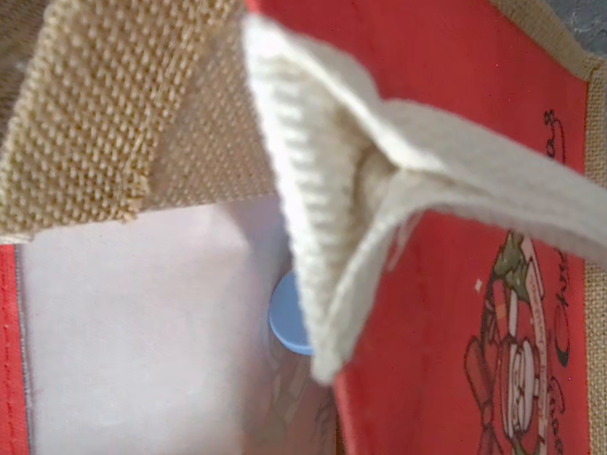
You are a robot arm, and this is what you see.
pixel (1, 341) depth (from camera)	171 millimetres.
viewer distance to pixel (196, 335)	206 millimetres.
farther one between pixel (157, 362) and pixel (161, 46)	Pixel (157, 362).
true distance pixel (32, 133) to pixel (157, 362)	125 millimetres.
